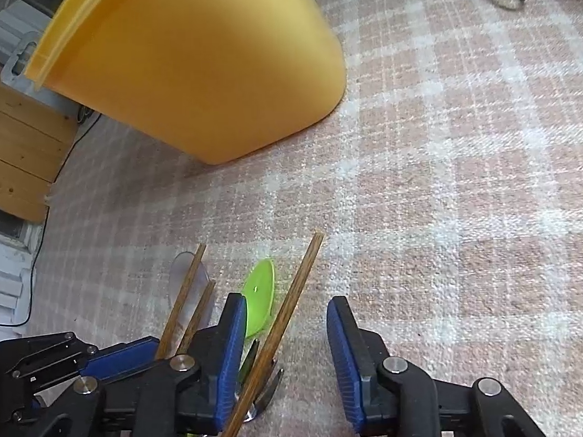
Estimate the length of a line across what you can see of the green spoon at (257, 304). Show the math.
Real span ≈ 3.5 cm
Endpoints: (257, 263), (257, 332)
Apparent span = 332 - 263 = 69 px
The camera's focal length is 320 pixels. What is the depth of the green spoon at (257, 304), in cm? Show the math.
Depth = focal length × real span / apparent span = 320 × 3.5 / 69 = 16.2 cm
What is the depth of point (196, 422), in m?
0.063
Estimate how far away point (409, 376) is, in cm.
6.9
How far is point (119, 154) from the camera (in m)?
0.352
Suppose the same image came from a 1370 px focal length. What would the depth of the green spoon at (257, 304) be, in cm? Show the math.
Depth = focal length × real span / apparent span = 1370 × 3.5 / 69 = 69.5 cm
